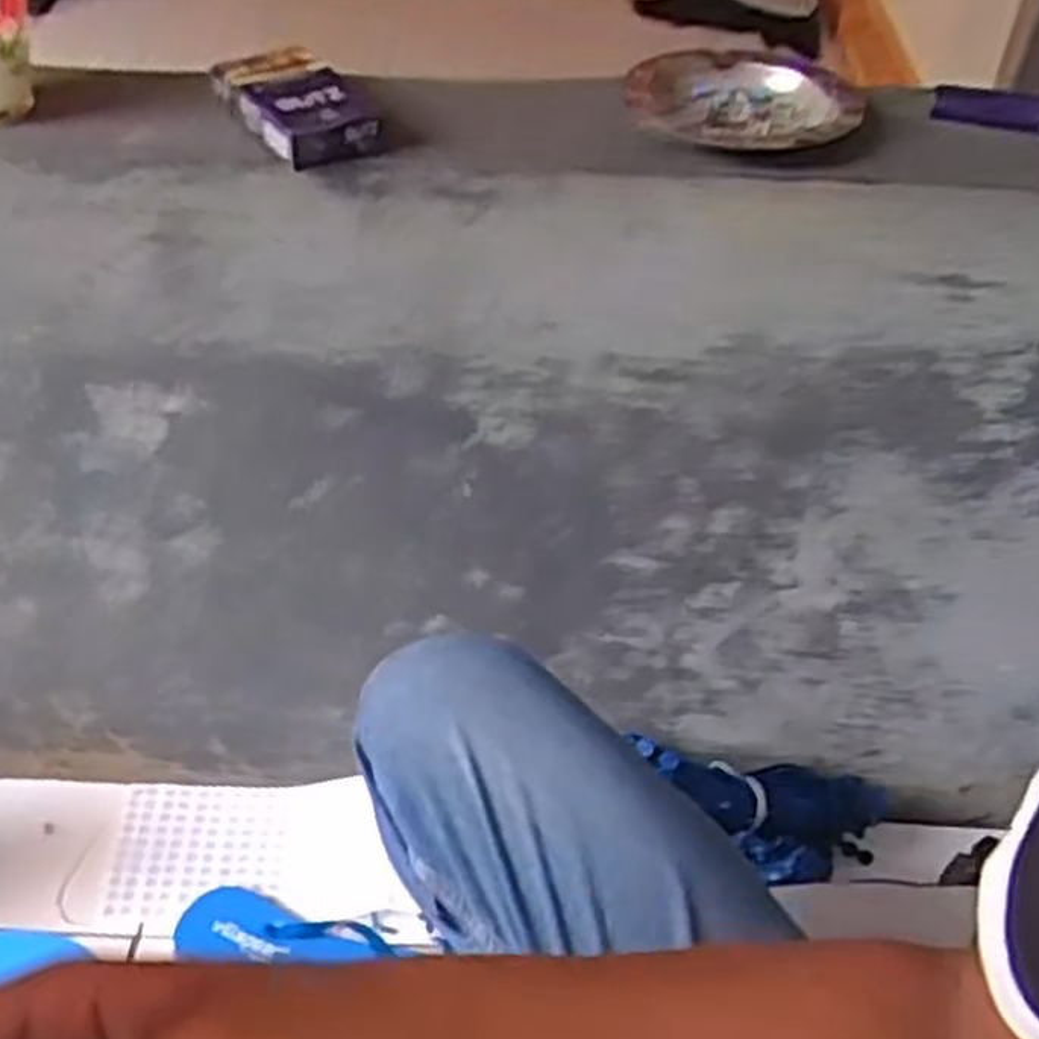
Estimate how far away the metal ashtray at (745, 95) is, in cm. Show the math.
Edges: (624, 101), (867, 101)
Actual size ≈ 12.5 cm
Size in pixels = 867 − 624 = 243 px
Focal length ≈ 1150 px
Depth = focal length × actual size / size in pixels = 1150 × 12.5 / 243 = 59.2 cm
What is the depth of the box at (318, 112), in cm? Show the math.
Edges: (251, 132), (375, 103)
Actual size ≈ 6.5 cm
Size in pixels = √((375 − 251)² + (132 − 103)²) = 127 px
Depth = focal length × actual size / size in pixels = 1150 × 6.5 / 127 = 58.9 cm
